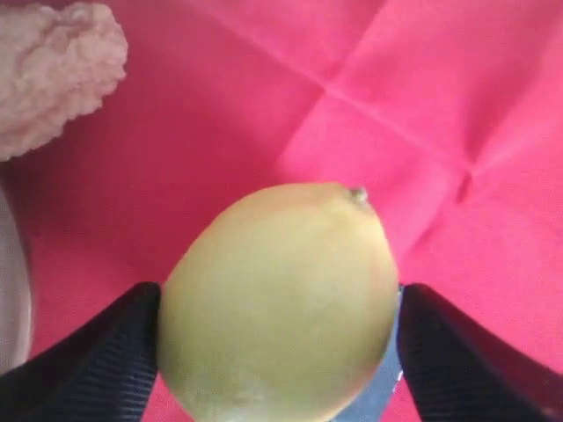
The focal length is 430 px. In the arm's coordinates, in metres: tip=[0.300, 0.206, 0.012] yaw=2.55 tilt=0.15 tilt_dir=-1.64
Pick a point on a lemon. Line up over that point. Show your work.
Lemon: at (281, 300)
Going straight down, the gripper lands at: (285, 316)
Error right in the picture ~ 0.000 m
Error up in the picture ~ 0.016 m
Picture right, in the arm's axes = (cos(yaw), sin(yaw)) = (cos(2.55), sin(2.55)) = (-0.830, 0.558)
Picture up, in the arm's axes = (-sin(yaw), cos(yaw)) = (-0.558, -0.830)
Move = error right * picture right + error up * picture up = 0.000 * (-0.830, 0.558) + 0.016 * (-0.558, -0.830) = (-0.009, -0.013) m
Goal = tip + move = (0.300, 0.206) + (-0.009, -0.013) = (0.291, 0.193) m
Length of the move = sqrt((-0.009)**2 + (-0.013)**2) = 0.016 m
Already lined up (within 0.02 m)? 0.016 < 0.02, so yes
